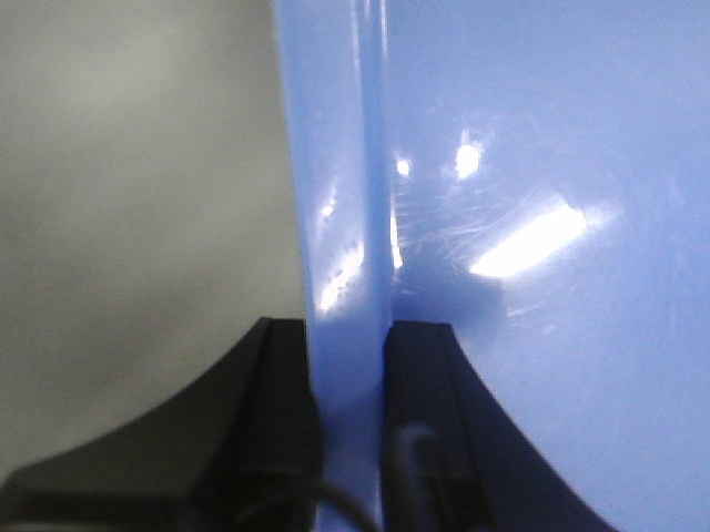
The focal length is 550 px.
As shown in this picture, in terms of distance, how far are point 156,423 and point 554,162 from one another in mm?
97

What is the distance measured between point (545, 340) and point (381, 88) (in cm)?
7.1

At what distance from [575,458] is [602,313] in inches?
1.57

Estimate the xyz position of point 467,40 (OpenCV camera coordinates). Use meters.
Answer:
(0.027, -0.043, 0.117)

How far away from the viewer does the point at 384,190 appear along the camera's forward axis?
126 mm

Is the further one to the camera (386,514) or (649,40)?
(649,40)

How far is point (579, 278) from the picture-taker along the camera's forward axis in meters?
0.129

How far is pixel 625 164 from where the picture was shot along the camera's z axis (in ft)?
0.400

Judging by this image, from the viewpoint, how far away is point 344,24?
0.082 meters

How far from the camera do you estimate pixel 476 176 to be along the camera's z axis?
12.4 centimetres

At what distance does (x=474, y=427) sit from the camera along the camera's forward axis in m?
0.078

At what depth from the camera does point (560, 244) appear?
12.8 cm

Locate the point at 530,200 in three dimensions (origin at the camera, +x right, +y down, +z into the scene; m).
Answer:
(0.043, -0.010, 0.126)

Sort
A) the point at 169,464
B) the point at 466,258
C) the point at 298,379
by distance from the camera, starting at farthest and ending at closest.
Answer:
the point at 466,258
the point at 298,379
the point at 169,464

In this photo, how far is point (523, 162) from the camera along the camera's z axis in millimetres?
123

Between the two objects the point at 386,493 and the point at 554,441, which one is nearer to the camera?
the point at 386,493

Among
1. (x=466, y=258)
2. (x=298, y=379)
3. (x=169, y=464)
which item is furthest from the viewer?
(x=466, y=258)

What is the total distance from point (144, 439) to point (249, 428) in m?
0.016

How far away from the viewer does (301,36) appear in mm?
83

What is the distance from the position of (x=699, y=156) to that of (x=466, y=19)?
0.201ft

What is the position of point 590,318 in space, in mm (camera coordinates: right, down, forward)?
(59, 18, 131)

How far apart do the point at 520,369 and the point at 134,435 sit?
9.6 cm

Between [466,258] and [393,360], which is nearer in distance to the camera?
[393,360]
